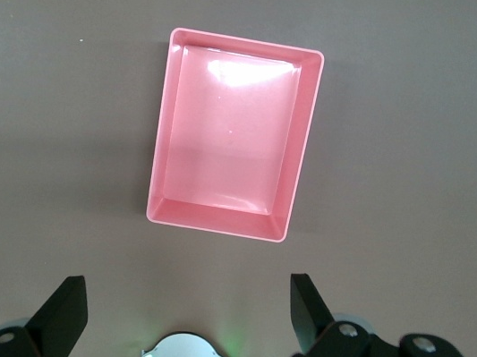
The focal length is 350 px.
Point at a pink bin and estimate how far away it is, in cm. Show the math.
Position in the image: (238, 99)
Endpoints: (216, 231), (248, 40)
Size in pixels = sqrt((248 - 216)^2 + (231 - 40)^2) = 194 px
Actual size ≈ 32.4 cm
Depth = focal length * actual size / size in pixels = 350 * 32.4 / 194 = 58.5 cm
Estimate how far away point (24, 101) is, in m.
0.66
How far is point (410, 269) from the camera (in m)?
0.70
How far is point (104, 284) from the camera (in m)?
0.72
